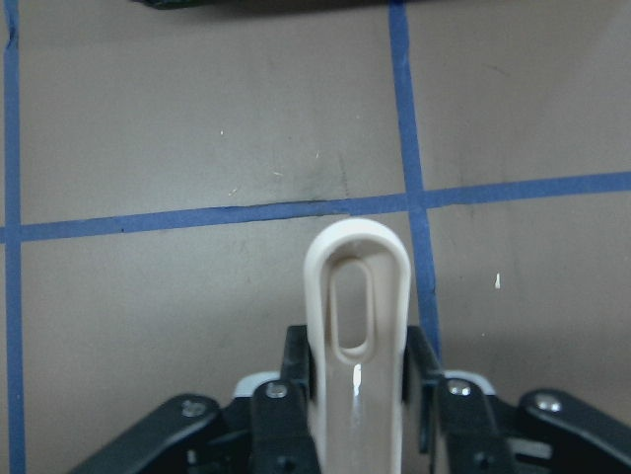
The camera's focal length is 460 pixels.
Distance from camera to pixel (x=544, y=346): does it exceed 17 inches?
No
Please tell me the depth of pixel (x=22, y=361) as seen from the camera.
10.4 inches
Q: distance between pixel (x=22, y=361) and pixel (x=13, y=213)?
3.4 inches
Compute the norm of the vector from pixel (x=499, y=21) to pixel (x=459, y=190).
3.9 inches
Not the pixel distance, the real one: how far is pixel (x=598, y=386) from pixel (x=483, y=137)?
5.7 inches
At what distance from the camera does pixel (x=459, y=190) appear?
10.0 inches
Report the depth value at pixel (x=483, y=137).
10.1 inches
